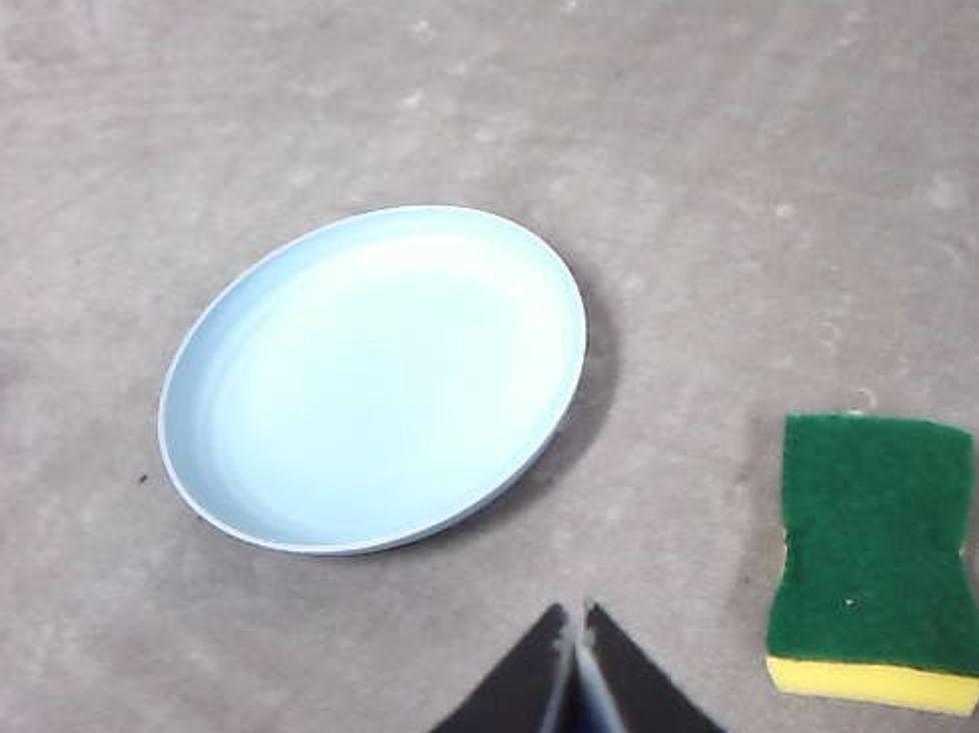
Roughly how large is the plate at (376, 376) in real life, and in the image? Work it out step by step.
Physical size ~ 19.7 cm
Edges: (172, 483), (574, 282)
Apparent size = sqrt((574 - 172)**2 + (483 - 282)**2) = 449 px
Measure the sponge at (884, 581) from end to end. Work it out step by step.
Physical size ~ 10.4 cm
Edges: (873, 702), (899, 417)
Apparent size = sqrt((899 - 873)**2 + (702 - 417)**2) = 286 px
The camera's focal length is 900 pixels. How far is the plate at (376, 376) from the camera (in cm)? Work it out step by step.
Distance = focal length * physical size / apparent size = 900 * 19.7 / 449 = 39.5 cm
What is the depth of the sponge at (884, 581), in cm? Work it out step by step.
Distance = focal length * physical size / apparent size = 900 * 10.4 / 286 = 32.7 cm
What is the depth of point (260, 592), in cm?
38.3
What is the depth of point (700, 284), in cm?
43.8
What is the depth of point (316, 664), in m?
0.360
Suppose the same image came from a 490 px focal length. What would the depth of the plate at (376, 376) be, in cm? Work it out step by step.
Distance = focal length * physical size / apparent size = 490 * 19.7 / 449 = 21.5 cm
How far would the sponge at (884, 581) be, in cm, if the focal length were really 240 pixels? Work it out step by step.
Distance = focal length * physical size / apparent size = 240 * 10.4 / 286 = 8.7 cm
